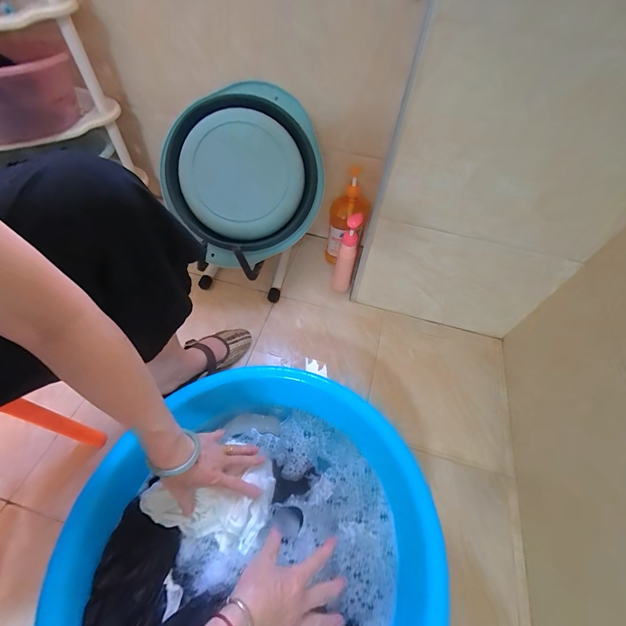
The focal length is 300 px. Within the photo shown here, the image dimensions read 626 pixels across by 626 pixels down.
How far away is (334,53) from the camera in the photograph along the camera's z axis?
0.791 meters

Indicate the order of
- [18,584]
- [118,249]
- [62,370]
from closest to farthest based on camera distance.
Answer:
[62,370], [118,249], [18,584]

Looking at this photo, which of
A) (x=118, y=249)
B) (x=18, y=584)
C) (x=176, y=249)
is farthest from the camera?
(x=18, y=584)

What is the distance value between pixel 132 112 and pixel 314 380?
2.878ft

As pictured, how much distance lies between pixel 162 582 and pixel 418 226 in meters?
0.725

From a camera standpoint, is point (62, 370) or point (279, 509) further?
point (279, 509)

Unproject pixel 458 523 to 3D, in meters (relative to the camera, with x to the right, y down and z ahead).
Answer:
(0.271, 0.390, 0.564)

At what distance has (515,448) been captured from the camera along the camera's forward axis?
62.2cm

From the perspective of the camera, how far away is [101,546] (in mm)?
425

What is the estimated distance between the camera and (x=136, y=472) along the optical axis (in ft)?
1.608

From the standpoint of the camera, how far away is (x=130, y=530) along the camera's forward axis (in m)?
0.442

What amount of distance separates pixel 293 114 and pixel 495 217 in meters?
0.491

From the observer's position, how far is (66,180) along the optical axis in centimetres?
34.5

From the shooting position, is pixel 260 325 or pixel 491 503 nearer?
pixel 491 503

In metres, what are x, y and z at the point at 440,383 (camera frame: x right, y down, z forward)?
(0.306, 0.170, 0.728)

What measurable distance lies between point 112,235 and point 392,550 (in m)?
0.607

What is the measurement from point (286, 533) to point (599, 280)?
2.374 ft

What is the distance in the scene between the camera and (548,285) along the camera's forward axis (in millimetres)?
641

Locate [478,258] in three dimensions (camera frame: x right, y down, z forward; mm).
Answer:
(351, -116, 644)

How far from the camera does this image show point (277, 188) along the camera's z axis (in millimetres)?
693

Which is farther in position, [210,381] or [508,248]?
[508,248]

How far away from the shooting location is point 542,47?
1.226 feet

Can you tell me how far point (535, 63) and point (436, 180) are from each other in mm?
183
